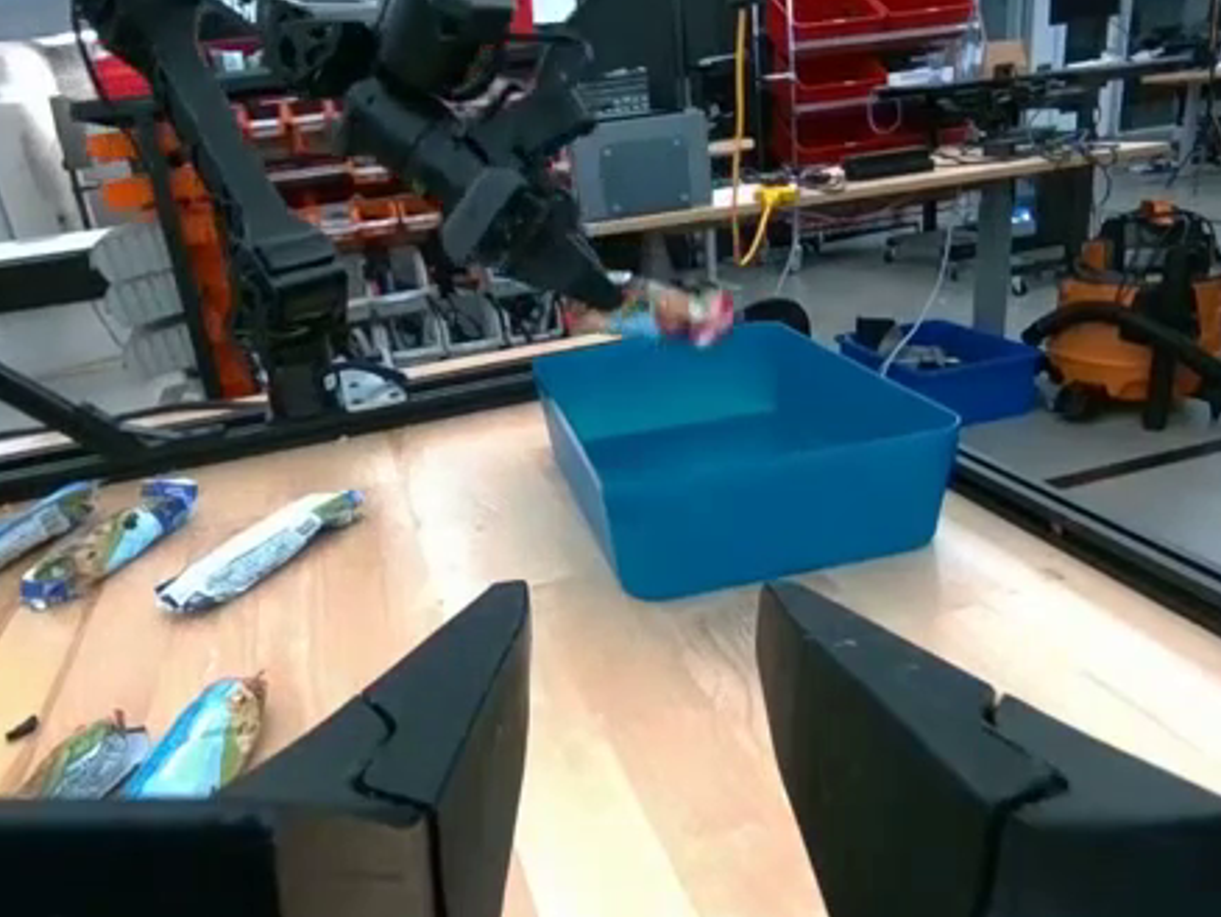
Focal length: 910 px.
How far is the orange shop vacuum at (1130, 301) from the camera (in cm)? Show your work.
True size ≈ 56.5 cm
Edges: (1107, 221), (1166, 422)
Apparent size = sqrt((1166 - 1107)^2 + (422 - 221)^2) = 209 px
Depth = focal length * true size / apparent size = 910 * 56.5 / 209 = 246.0 cm
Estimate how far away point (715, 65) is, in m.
3.51
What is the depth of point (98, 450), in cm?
71.7
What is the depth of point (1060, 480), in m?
2.24
